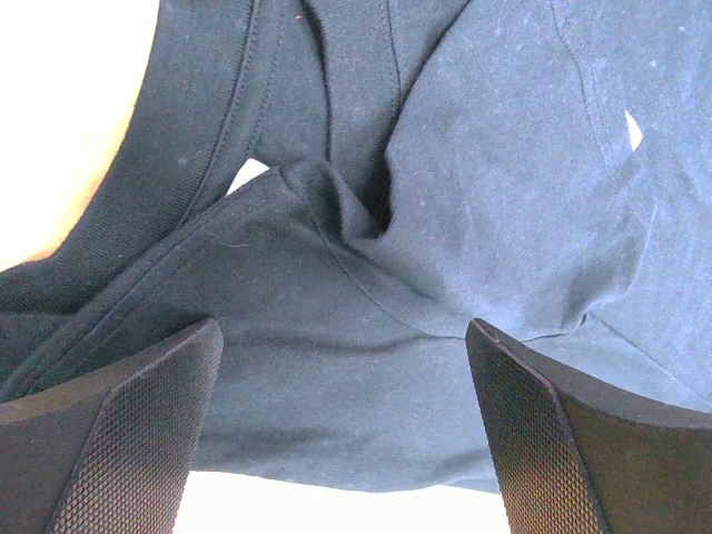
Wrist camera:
- Estimate depth: the spot at x=508, y=280.
- 0.218 m.
- Let me check the distance from the spot at x=169, y=125 to the spot at x=508, y=280.
- 0.167 m.
- What's the camera's distance to the spot at x=23, y=442?
- 0.063 m.
- how far apart the spot at x=694, y=185 and the spot at x=166, y=81
- 0.304 m.
- Taking depth into account, what's the distance between the spot at x=23, y=442 and the spot at x=104, y=467?
- 0.023 m.
